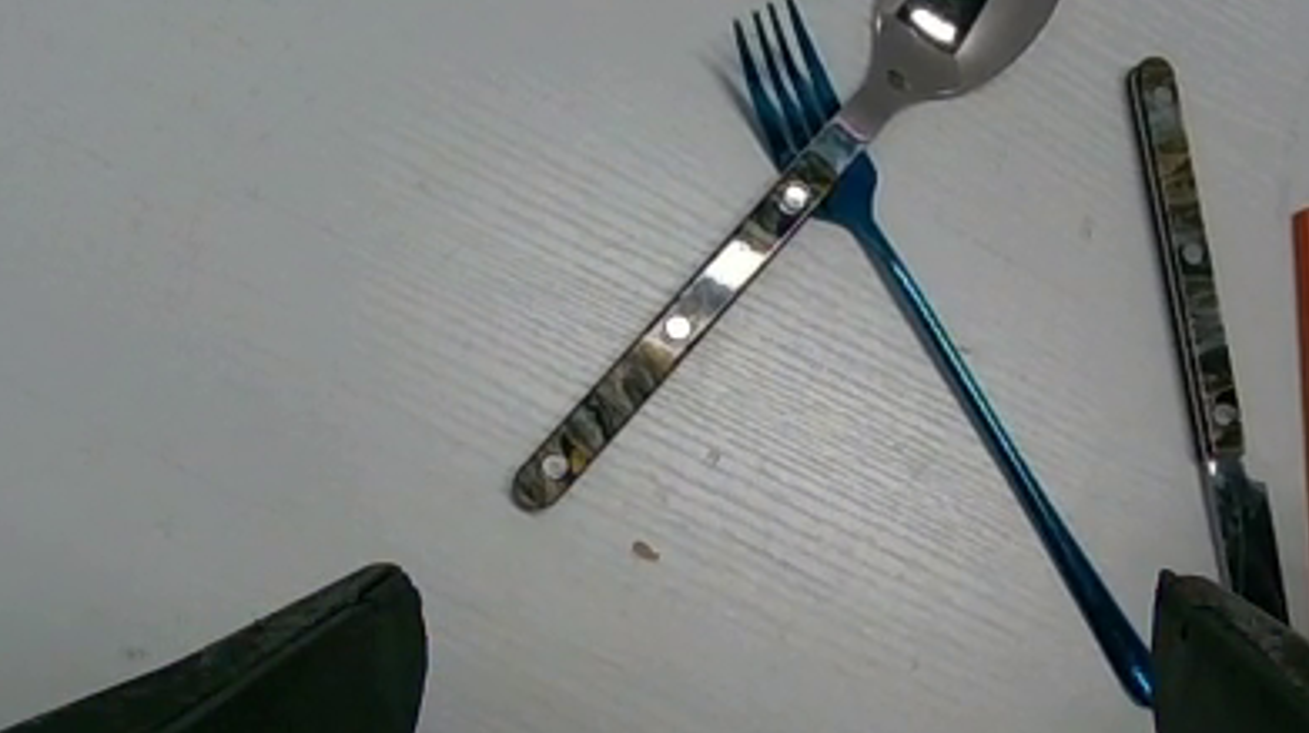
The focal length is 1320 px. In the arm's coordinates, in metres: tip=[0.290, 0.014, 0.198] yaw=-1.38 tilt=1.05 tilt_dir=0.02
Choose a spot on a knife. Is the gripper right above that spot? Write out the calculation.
Knife: at (1243, 537)
Where the gripper would land: (597, 616)
Gap right in the picture ≈ 0.180 m
Gap up in the picture ≈ 0.024 m
Picture right, in the arm's axes = (cos(yaw), sin(yaw)) = (cos(-1.38), sin(-1.38)) = (0.190, -0.982)
Picture up, in the arm's axes = (-sin(yaw), cos(yaw)) = (0.982, 0.190)
Move = gap right × picture right + gap up × picture up = 0.180 × (0.190, -0.982) + 0.024 × (0.982, 0.190) = (0.058, -0.172) m
Goal = tip + move = (0.290, 0.014) + (0.058, -0.172) = (0.348, -0.158) m
Length of the move = √(0.058² + (-0.172)²) = 0.182 m
Lined up (within 0.02 m)? 0.182 ≥ 0.02, so no
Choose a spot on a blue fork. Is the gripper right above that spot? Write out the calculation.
Blue fork: at (791, 88)
Where the gripper would land: (597, 616)
Gap right in the picture ≈ 0.046 m
Gap up in the picture ≈ 0.140 m
Picture right, in the arm's axes = (cos(yaw), sin(yaw)) = (cos(-1.38), sin(-1.38)) = (0.190, -0.982)
Picture up, in the arm's axes = (-sin(yaw), cos(yaw)) = (0.982, 0.190)
Move = gap right × picture right + gap up × picture up = 0.046 × (0.190, -0.982) + 0.140 × (0.982, 0.190) = (0.146, -0.019) m
Goal = tip + move = (0.290, 0.014) + (0.146, -0.019) = (0.436, -0.005) m
Length of the move = √(0.146² + (-0.019)²) = 0.147 m
Lined up (within 0.02 m)? 0.147 ≥ 0.02, so no
